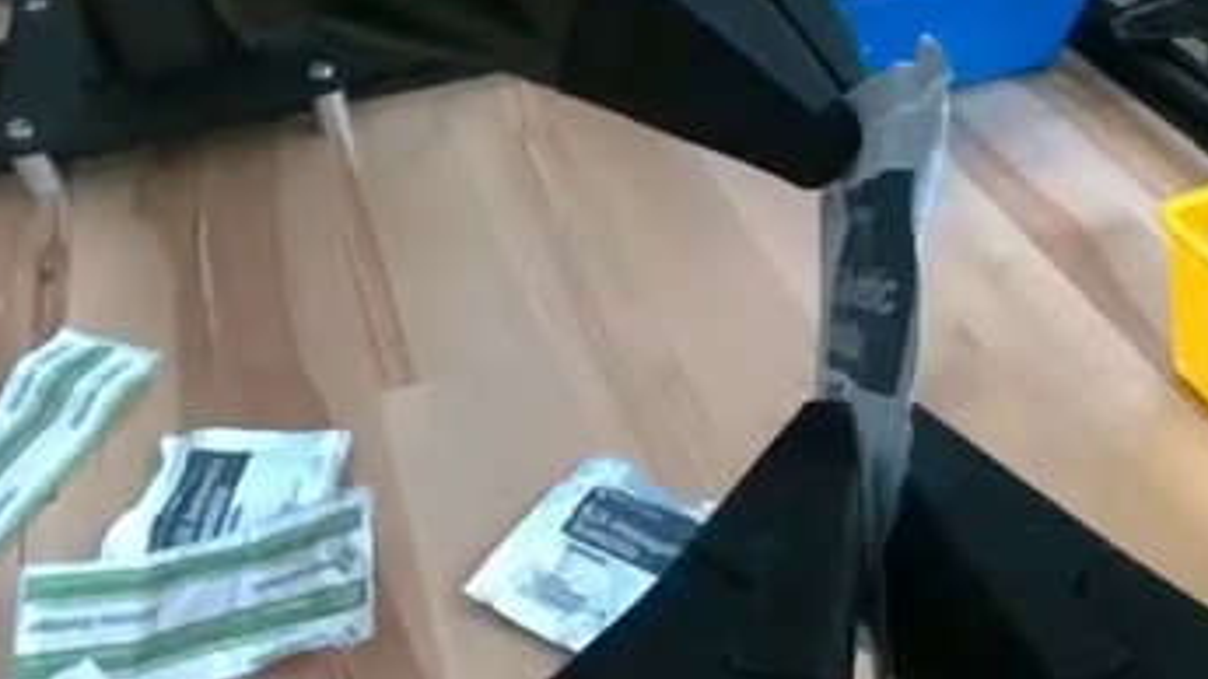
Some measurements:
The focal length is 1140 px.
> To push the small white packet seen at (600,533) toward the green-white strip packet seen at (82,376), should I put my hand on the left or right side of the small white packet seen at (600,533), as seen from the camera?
Right
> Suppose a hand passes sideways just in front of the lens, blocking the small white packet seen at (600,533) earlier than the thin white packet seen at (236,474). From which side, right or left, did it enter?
Right
